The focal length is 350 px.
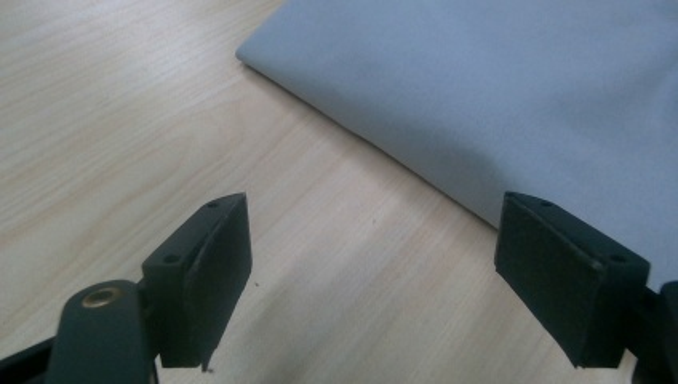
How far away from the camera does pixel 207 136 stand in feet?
0.538

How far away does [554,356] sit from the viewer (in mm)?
124

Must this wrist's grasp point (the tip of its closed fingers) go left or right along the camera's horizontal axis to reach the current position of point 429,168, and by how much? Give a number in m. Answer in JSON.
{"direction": "right", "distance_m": 0.029}

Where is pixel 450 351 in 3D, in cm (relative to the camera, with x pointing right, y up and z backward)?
(4.0, -5.7, -12.3)

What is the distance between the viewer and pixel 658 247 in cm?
11.8

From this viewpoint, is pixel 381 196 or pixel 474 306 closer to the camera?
pixel 474 306

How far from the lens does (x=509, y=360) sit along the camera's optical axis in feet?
0.403

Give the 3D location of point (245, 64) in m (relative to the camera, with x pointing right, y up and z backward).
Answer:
(-0.051, 0.070, -0.190)

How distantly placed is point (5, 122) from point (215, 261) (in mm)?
163

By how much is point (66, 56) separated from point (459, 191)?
21.4cm

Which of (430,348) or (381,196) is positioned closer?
(430,348)

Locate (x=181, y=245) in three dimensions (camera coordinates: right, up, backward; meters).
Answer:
(-0.032, -0.011, -0.070)

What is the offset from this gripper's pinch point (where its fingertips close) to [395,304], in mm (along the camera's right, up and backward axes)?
(12, -35, -17)

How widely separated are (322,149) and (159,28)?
0.129m

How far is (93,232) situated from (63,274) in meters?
0.018

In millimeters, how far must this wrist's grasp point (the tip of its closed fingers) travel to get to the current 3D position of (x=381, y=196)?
41

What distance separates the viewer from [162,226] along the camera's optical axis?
0.462 ft

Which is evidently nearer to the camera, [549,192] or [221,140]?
[549,192]

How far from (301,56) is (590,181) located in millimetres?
133

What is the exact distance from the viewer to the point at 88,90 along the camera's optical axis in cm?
17.4

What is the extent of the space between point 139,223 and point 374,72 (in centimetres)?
11.7

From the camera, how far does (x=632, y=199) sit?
12.7 cm

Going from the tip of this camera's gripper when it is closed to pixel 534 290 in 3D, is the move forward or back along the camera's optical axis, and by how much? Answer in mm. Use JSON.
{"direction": "back", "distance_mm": 32}

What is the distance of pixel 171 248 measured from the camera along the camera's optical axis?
69mm

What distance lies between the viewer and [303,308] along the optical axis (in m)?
0.128
